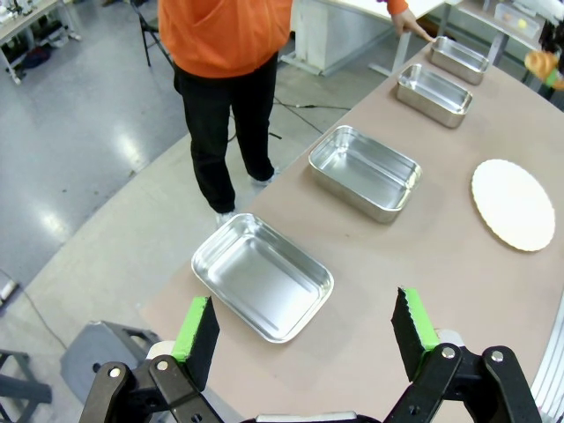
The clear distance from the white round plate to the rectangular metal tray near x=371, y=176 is 130 mm.
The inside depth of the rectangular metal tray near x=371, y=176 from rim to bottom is 48 mm.
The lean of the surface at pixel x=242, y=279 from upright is 90°.
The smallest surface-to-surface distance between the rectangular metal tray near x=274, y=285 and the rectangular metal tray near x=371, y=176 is 125 mm.
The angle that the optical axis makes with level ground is 58°.
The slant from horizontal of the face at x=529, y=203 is 4°.
